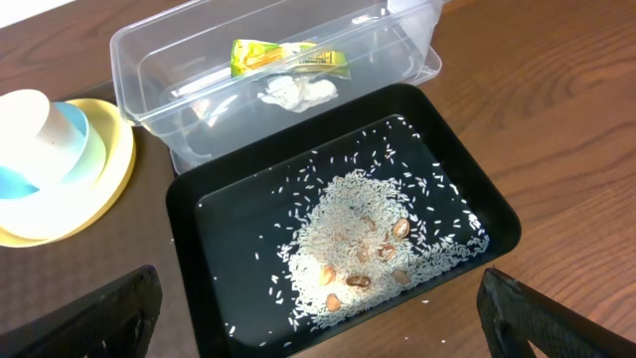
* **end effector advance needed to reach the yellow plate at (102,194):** 23.0 cm
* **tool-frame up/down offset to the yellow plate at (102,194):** 8.7 cm down
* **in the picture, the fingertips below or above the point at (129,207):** below
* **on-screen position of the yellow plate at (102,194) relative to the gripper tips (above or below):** above
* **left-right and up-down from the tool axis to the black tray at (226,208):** 9.2 cm left, 9.3 cm down
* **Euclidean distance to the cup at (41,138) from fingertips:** 33.0 cm
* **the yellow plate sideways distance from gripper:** 22.8 cm left
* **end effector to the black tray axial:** 21.3 cm
